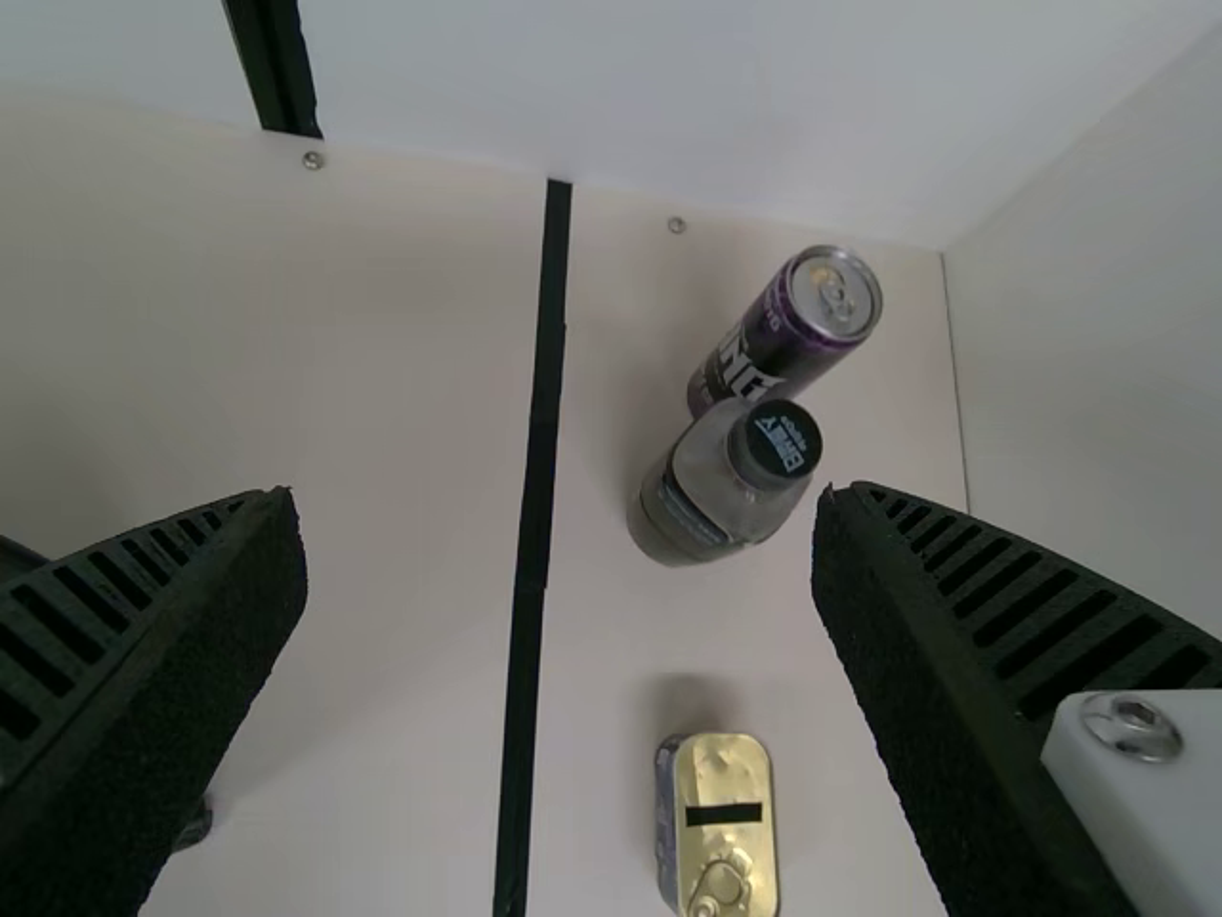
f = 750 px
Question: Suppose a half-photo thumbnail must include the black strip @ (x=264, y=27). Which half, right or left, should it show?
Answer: left

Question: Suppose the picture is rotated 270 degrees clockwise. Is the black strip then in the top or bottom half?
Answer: bottom

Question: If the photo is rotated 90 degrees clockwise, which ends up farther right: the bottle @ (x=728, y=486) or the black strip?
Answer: the black strip

